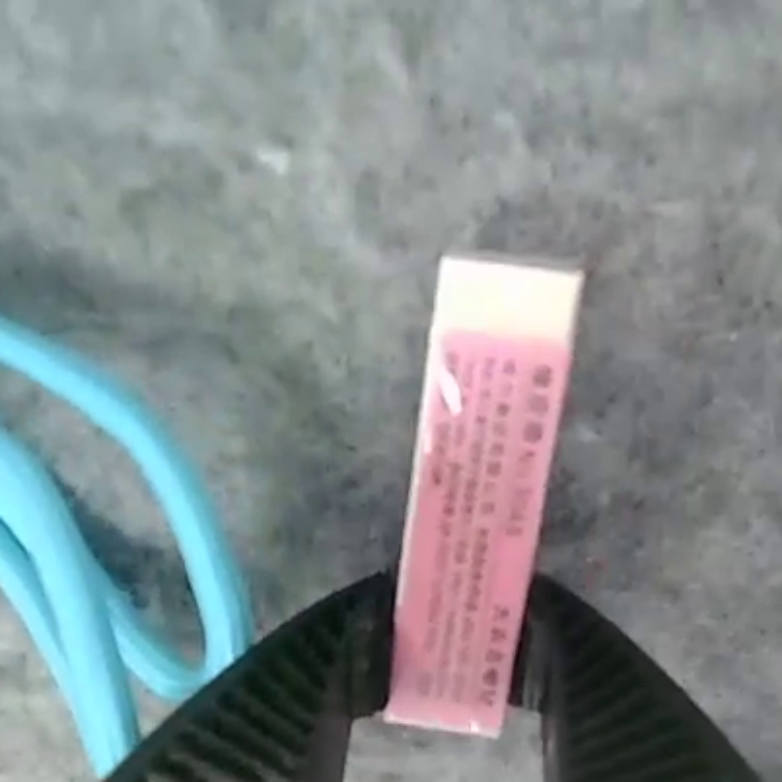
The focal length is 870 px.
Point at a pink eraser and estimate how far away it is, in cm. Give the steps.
Pixel: (481, 518)
Opposite edges: (448, 729), (512, 259)
Span in the image = sqrt((512 - 448)**2 + (729 - 259)**2) = 474 px
Real span ~ 6.2 cm
Depth = focal length * real span / span in the image = 870 * 6.2 / 474 = 11.4 cm
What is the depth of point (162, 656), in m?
0.119
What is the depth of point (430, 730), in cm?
13.1
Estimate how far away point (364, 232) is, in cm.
10.9
